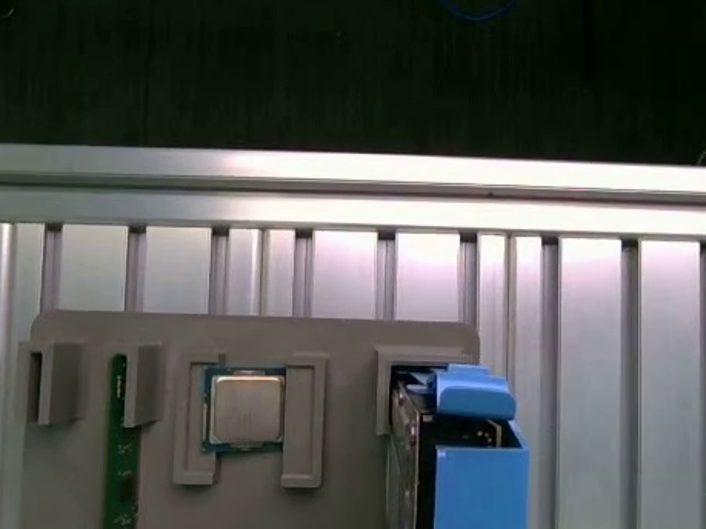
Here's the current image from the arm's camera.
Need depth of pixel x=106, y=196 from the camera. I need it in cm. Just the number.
29.9
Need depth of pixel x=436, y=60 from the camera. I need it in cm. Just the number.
112.7
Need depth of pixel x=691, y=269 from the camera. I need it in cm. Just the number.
28.4
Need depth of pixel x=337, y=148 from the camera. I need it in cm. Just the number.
111.3
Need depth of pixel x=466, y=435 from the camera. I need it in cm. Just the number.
13.6
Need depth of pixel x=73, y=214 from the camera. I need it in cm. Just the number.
29.9
